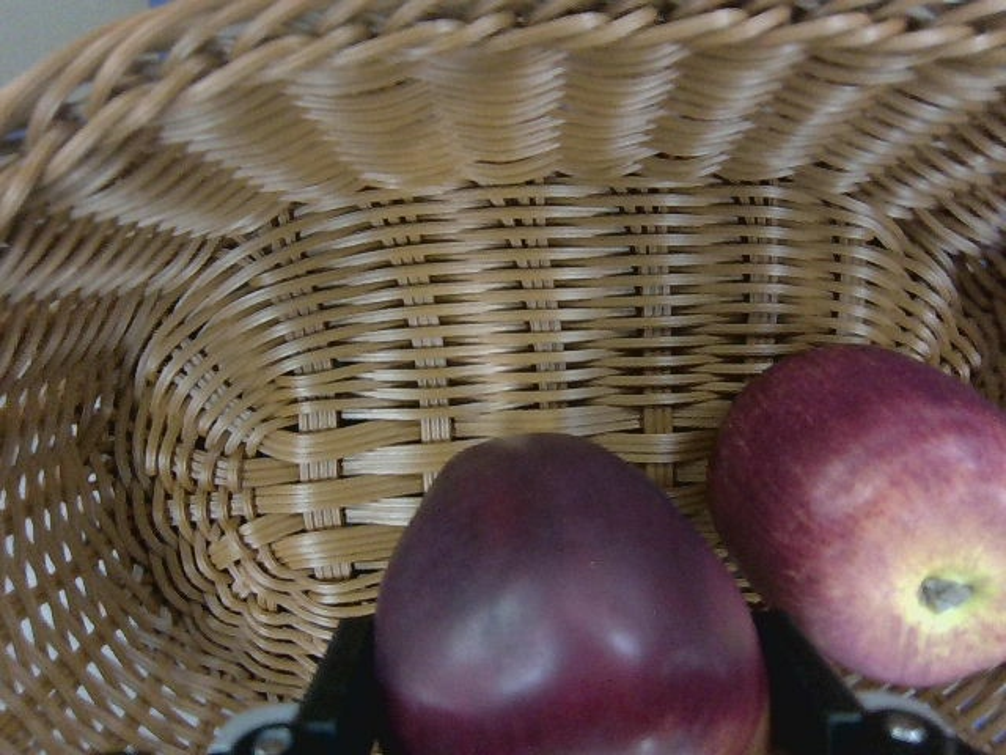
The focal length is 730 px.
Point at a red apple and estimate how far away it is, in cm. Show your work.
Position in the image: (857, 471)
Edge pixels: (857, 346), (857, 670)
Size in the image = 670 - 346 = 324 px
True size ≈ 7.8 cm
Distance from the camera = focal length · true size / size in the image = 730 · 7.8 / 324 = 17.6 cm
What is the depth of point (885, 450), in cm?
16.0
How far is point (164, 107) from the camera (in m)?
0.13
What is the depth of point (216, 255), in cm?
19.3
